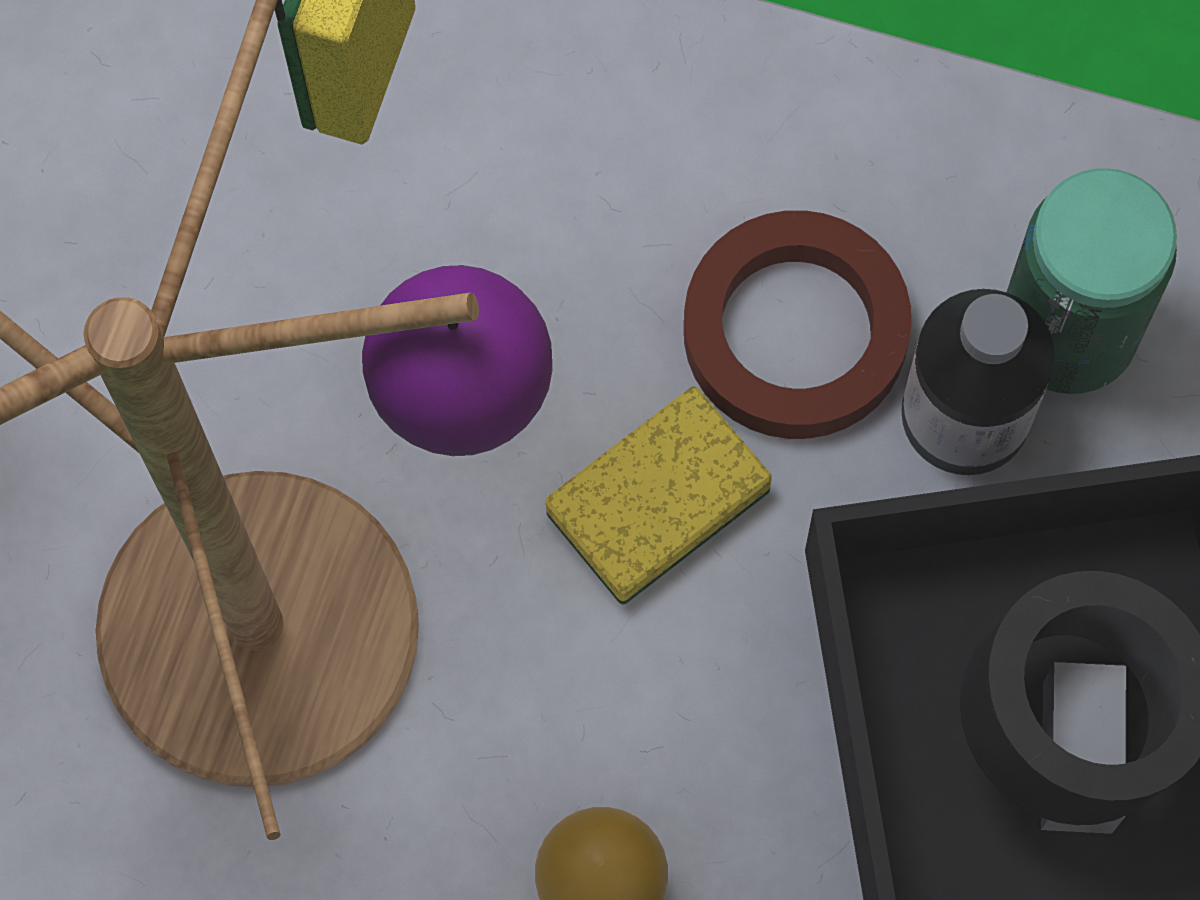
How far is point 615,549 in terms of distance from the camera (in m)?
1.565

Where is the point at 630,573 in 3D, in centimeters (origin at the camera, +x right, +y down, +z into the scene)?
(1.5, 6.0, 156.1)

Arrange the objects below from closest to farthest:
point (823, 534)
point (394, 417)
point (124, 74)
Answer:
point (394, 417) → point (823, 534) → point (124, 74)

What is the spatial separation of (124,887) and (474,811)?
0.172 m

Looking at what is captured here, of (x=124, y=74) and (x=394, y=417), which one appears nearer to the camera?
(x=394, y=417)

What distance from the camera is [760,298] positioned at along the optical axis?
162.8cm

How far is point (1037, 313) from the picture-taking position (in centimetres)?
152.5

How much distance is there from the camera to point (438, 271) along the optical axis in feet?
3.813

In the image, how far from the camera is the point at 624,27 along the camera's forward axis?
167.3 centimetres

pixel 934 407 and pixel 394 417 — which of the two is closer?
pixel 394 417

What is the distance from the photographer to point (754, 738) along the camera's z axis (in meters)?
1.562

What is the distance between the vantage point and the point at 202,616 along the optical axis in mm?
1568

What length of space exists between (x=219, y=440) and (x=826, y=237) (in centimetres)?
32.2

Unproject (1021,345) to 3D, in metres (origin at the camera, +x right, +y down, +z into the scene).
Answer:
(0.195, -0.048, 1.483)

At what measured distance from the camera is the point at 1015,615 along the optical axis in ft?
4.832

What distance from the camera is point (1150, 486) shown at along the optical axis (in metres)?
1.535

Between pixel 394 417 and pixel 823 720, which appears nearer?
pixel 394 417

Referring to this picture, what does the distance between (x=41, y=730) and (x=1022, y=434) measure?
501mm

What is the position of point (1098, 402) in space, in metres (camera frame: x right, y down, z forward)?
(0.251, -0.024, 1.611)

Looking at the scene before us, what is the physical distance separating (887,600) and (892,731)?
0.215 ft

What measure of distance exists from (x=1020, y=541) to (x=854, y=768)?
16.6 cm

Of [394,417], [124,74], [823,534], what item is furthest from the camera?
[124,74]

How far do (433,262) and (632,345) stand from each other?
11.1 centimetres
